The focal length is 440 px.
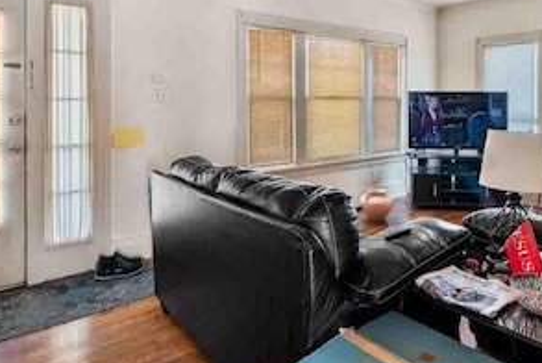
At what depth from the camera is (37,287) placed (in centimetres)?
326

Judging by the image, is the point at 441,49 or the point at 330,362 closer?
the point at 330,362

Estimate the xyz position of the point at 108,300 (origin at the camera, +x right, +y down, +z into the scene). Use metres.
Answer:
(-0.93, 0.66, 3.04)

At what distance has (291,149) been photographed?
434 cm

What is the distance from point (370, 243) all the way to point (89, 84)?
2372 millimetres

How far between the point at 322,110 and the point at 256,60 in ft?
3.05

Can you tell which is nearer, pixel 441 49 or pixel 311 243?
pixel 311 243

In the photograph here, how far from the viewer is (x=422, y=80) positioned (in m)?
5.29

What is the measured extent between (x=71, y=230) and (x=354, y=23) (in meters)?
3.19

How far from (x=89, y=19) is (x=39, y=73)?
0.47 metres

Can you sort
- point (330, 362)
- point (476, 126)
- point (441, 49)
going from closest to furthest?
1. point (330, 362)
2. point (476, 126)
3. point (441, 49)

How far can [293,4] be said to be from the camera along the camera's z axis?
4044 millimetres

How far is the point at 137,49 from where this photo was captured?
336 cm

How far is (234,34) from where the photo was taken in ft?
12.3

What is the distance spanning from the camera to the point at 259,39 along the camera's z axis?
155 inches

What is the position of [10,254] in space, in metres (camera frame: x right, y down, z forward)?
(-1.58, 0.40, 3.23)

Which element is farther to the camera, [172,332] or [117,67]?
[117,67]

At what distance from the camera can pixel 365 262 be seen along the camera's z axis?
63.7 inches

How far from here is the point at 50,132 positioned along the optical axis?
10.5ft

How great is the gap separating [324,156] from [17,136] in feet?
8.55

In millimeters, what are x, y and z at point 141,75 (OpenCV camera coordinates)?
(-932, -824, 3411)

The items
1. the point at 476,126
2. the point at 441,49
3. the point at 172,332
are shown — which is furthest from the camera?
the point at 441,49

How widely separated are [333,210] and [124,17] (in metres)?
2.47
